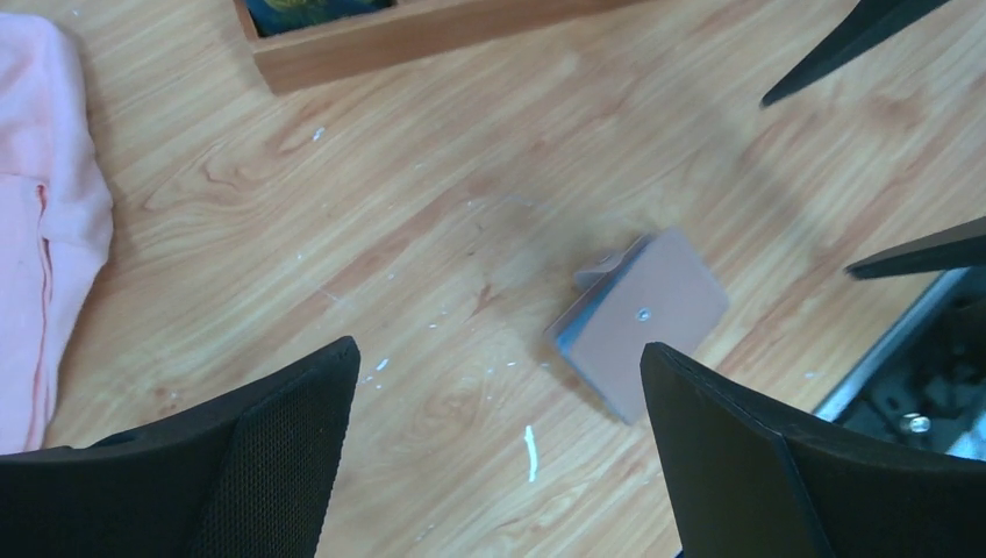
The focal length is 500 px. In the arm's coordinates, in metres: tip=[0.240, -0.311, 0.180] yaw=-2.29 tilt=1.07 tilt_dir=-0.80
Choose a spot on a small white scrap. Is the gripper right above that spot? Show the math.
Small white scrap: pixel (528, 430)
Going straight down, the gripper lands at: (463, 365)
Error right in the image ~ 0.041 m
Error up in the image ~ -0.040 m
Image right, in the arm's axes = (cos(yaw), sin(yaw)) = (cos(-2.29), sin(-2.29)) = (-0.659, -0.752)
Image up, in the arm's axes = (-sin(yaw), cos(yaw)) = (0.752, -0.659)
Move = error right * image right + error up * image up = 0.041 * (-0.659, -0.752) + (-0.040) * (0.752, -0.659) = (-0.057, -0.004) m
Goal = tip + move = (0.240, -0.311) + (-0.057, -0.004) = (0.183, -0.315) m
Length of the move = sqrt((-0.057)**2 + (-0.004)**2) = 0.057 m
Lined up (within 0.02 m)? 0.057 >= 0.02, so no
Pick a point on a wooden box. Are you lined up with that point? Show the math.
Wooden box: pixel (347, 47)
Going straight down, the gripper lands at: (463, 365)
Error right in the image ~ -0.079 m
Error up in the image ~ 0.184 m
Image right, in the arm's axes = (cos(yaw), sin(yaw)) = (cos(-2.29), sin(-2.29)) = (-0.659, -0.752)
Image up, in the arm's axes = (-sin(yaw), cos(yaw)) = (0.752, -0.659)
Move = error right * image right + error up * image up = -0.079 * (-0.659, -0.752) + 0.184 * (0.752, -0.659) = (0.190, -0.062) m
Goal = tip + move = (0.240, -0.311) + (0.190, -0.062) = (0.430, -0.373) m
Length of the move = sqrt(0.190**2 + (-0.062)**2) = 0.200 m
Lined up (within 0.02 m)? 0.200 >= 0.02, so no
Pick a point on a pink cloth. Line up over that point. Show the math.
Pink cloth: pixel (56, 221)
Going straight down, the gripper lands at: (463, 365)
Error right in the image ~ -0.219 m
Error up in the image ~ 0.068 m
Image right, in the arm's axes = (cos(yaw), sin(yaw)) = (cos(-2.29), sin(-2.29)) = (-0.659, -0.752)
Image up, in the arm's axes = (-sin(yaw), cos(yaw)) = (0.752, -0.659)
Move = error right * image right + error up * image up = -0.219 * (-0.659, -0.752) + 0.068 * (0.752, -0.659) = (0.195, 0.120) m
Goal = tip + move = (0.240, -0.311) + (0.195, 0.120) = (0.435, -0.191) m
Length of the move = sqrt(0.195**2 + 0.120**2) = 0.229 m
Lined up to begin with (within 0.02 m)? 0.229 >= 0.02, so no
